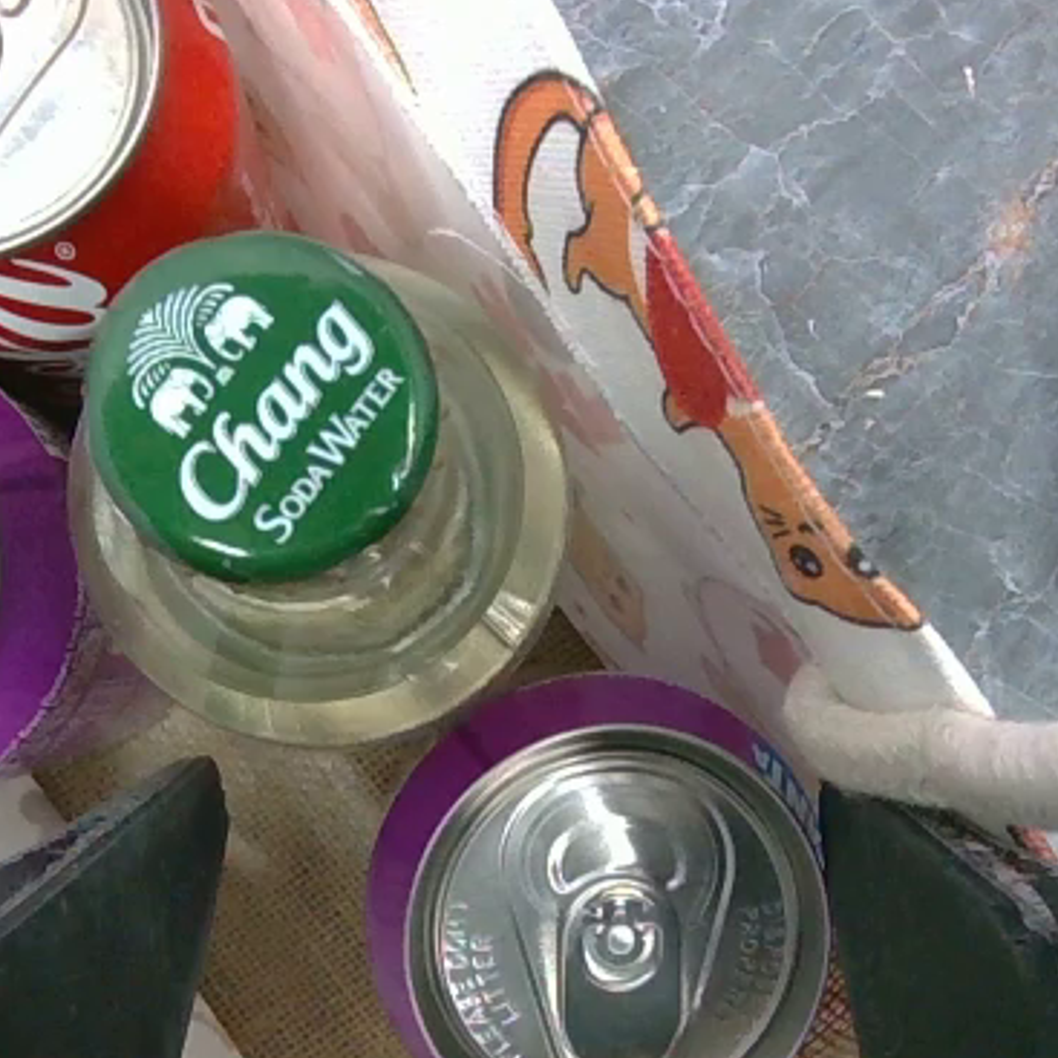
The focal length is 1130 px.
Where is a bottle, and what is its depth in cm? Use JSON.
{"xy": [321, 479], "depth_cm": 8.4}
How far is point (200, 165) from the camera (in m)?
0.148
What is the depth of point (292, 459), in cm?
8.4
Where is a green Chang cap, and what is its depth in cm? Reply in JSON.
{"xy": [263, 393], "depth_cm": 8.3}
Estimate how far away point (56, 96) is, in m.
0.134
